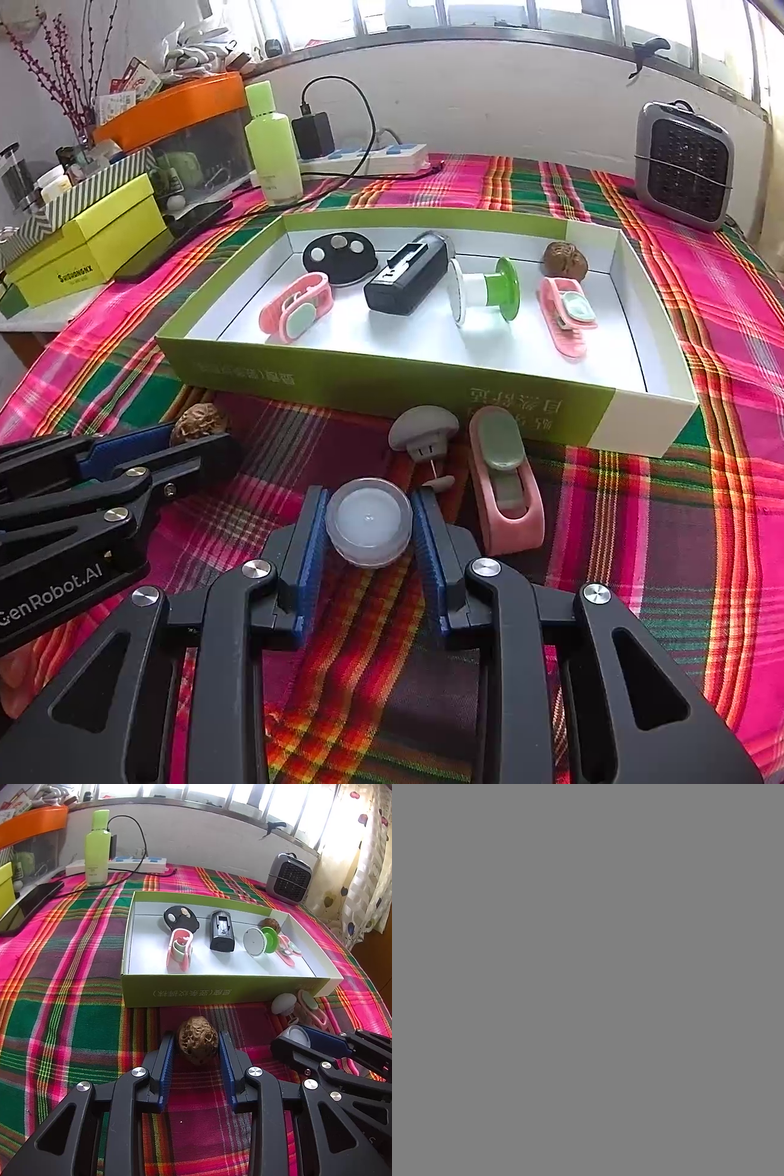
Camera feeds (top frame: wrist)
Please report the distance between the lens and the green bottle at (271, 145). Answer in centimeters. 32.3 cm
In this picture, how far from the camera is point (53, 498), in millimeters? 69 mm
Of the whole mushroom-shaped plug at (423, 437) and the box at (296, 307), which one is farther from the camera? The box
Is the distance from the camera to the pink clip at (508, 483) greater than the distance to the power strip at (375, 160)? No
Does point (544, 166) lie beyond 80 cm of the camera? No
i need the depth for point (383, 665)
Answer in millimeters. 92 mm
